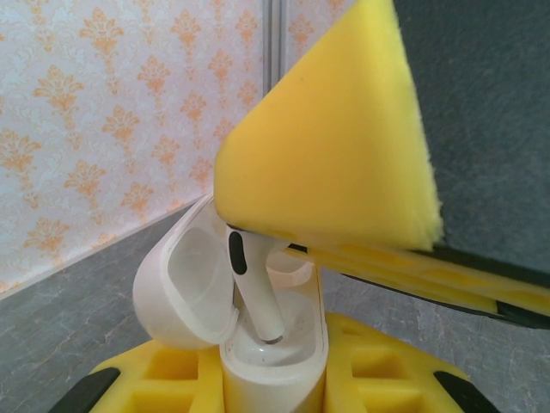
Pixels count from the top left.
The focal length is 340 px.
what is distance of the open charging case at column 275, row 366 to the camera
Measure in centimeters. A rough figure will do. 6
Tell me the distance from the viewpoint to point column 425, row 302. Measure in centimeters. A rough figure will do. 41
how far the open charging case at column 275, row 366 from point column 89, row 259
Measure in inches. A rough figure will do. 19
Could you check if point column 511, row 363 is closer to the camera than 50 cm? Yes
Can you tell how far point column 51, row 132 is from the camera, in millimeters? 437
